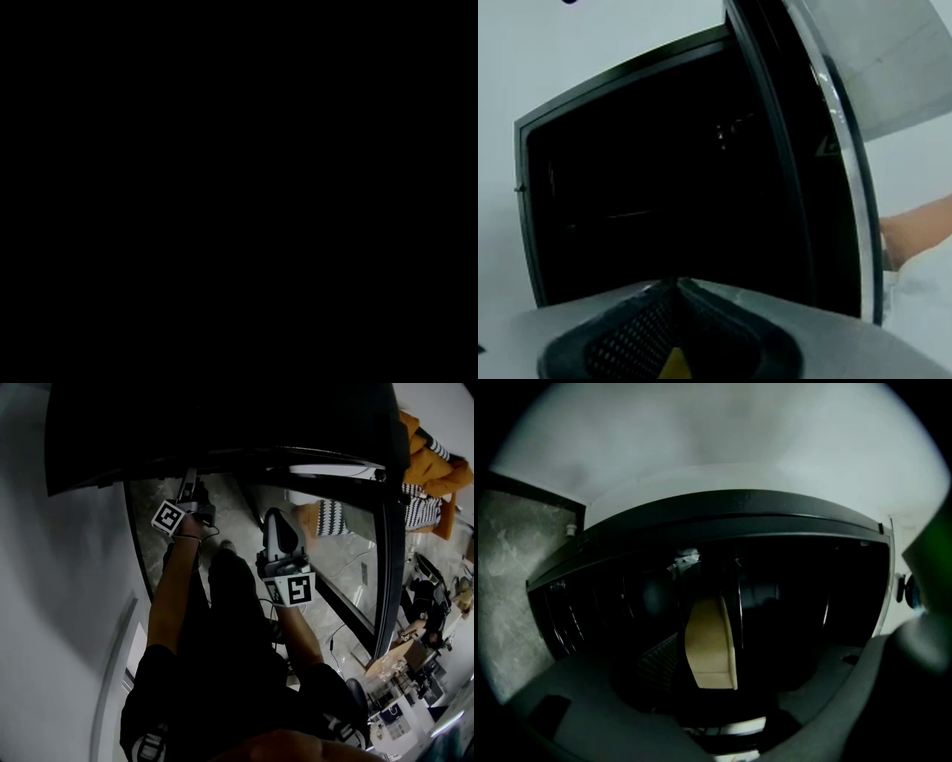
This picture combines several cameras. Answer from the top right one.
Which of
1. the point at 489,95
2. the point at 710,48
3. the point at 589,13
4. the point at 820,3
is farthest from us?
the point at 589,13

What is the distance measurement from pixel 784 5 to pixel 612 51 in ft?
2.076

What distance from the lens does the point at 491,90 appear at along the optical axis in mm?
422

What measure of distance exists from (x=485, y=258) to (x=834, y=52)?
2.588ft

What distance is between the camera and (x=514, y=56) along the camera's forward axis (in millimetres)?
499

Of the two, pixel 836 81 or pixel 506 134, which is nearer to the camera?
pixel 836 81

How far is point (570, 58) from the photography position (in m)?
0.578

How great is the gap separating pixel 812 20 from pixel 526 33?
1024 millimetres

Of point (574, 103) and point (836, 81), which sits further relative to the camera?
point (574, 103)

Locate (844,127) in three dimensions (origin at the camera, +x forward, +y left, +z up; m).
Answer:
(0.135, -0.087, 0.040)

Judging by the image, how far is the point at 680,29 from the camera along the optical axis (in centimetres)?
52.3

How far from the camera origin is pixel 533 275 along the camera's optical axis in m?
0.234

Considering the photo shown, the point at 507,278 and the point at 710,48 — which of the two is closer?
the point at 710,48

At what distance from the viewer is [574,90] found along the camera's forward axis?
231mm

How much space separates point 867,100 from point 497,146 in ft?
2.666

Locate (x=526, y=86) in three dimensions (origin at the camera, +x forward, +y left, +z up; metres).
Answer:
(0.554, 0.668, 0.370)

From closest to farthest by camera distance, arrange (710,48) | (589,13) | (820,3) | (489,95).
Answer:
1. (820,3)
2. (710,48)
3. (489,95)
4. (589,13)

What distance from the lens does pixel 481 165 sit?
0.397 metres

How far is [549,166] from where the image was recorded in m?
0.271

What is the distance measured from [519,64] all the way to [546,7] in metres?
0.361

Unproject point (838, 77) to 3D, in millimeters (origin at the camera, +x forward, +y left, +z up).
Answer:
(129, -85, 72)

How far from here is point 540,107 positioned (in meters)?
0.237

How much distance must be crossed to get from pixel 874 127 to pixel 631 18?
0.755m
